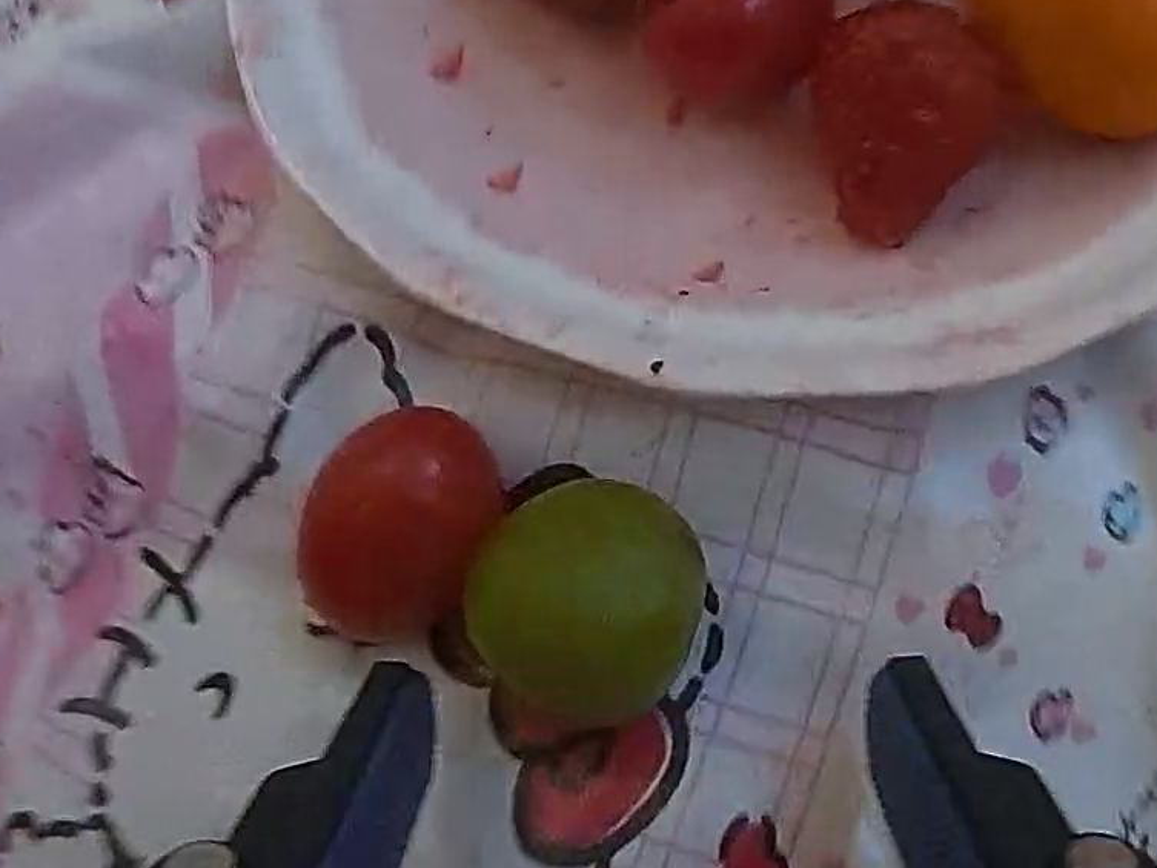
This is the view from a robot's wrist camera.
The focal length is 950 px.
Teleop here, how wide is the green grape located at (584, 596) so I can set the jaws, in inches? About 1.2 in.
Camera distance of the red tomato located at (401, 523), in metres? About 0.126 m.
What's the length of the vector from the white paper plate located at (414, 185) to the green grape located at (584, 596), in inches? About 2.7 in.
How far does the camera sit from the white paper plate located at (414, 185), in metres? About 0.141 m.
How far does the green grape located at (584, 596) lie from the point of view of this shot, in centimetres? About 11.8 cm.
